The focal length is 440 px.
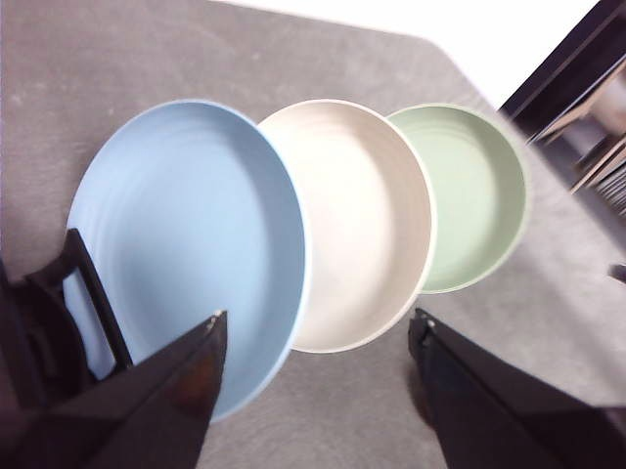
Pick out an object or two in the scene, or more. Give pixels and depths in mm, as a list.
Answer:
- blue plate (187, 245): 306 mm

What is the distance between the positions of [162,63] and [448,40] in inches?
29.52

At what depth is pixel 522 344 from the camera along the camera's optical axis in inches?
21.47

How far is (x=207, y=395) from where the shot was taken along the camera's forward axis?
0.113m

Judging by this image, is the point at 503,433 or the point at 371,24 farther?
the point at 371,24

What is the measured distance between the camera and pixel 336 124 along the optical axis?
361mm

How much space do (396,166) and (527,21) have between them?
3.257ft

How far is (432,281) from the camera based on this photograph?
446mm

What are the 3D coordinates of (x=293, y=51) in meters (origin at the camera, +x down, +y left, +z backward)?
(-0.296, 0.042, -0.716)

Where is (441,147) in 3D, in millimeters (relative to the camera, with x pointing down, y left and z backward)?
(-95, -131, -479)

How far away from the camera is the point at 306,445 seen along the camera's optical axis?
35.4 cm

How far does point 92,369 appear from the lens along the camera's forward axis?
295 mm

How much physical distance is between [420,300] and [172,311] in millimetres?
301

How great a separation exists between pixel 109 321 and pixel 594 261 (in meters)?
0.771

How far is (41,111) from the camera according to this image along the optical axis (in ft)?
1.399

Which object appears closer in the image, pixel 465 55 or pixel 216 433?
pixel 216 433

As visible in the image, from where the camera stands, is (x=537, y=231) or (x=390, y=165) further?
(x=537, y=231)

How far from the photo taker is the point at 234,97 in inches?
22.60
